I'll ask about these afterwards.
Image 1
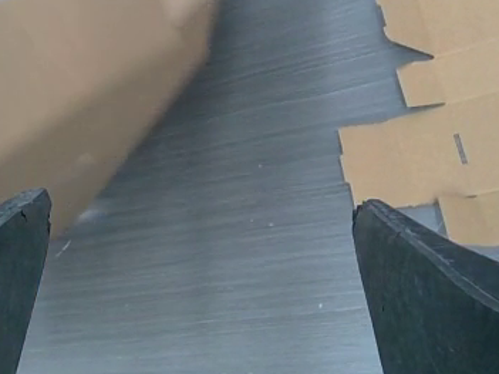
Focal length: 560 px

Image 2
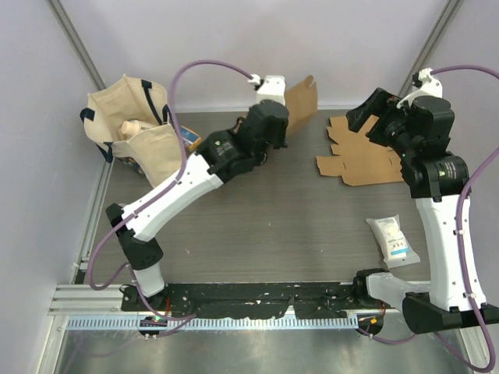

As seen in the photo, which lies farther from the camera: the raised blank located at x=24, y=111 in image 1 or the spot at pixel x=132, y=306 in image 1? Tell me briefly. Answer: The spot at pixel x=132, y=306 in image 1, I'd say.
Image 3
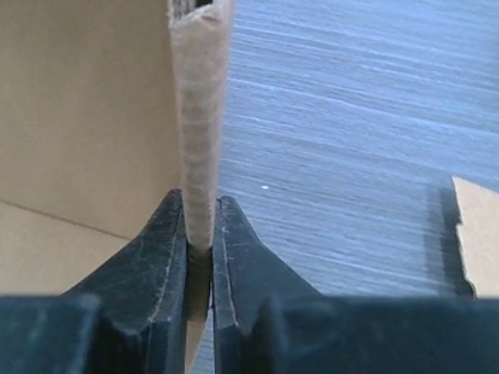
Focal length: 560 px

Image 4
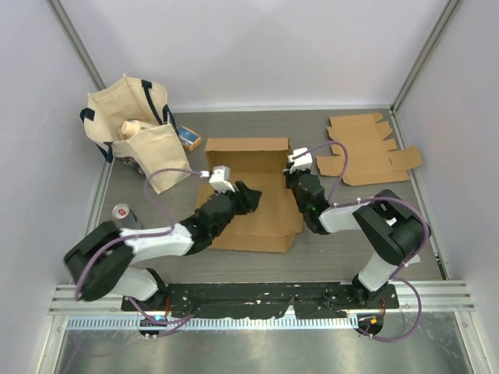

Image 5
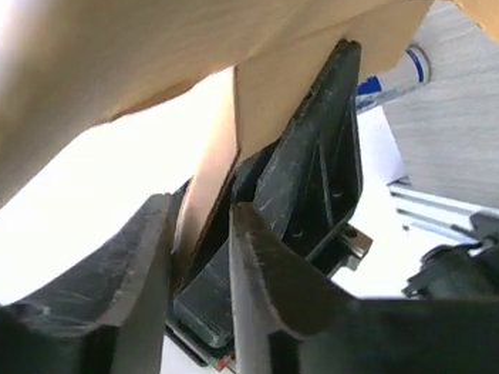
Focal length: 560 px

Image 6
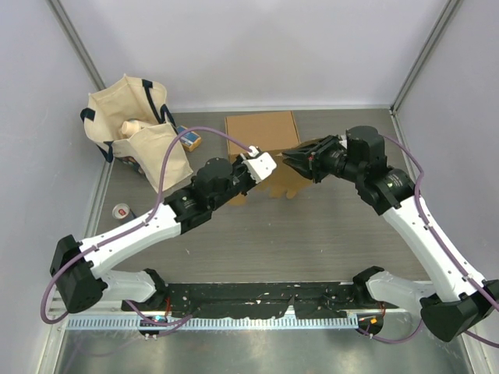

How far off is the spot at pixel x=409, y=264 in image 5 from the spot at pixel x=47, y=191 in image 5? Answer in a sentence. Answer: It comes to 57.7 centimeters.
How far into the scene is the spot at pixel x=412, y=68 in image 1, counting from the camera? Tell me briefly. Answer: About 54.7 centimeters.
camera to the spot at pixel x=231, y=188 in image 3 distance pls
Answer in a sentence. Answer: Its depth is about 28.0 centimeters.
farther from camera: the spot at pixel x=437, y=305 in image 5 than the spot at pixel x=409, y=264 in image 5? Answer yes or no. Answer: No.
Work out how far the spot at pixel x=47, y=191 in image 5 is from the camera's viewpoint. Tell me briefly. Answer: Roughly 75.6 centimeters.
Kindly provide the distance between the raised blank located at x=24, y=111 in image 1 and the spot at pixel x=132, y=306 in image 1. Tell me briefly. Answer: Looks like 30.6 centimeters.
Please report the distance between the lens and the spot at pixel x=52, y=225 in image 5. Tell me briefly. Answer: Somewhere near 76.2 centimeters.
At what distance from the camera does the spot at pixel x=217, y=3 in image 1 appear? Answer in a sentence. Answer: I'd say 66.6 centimeters.
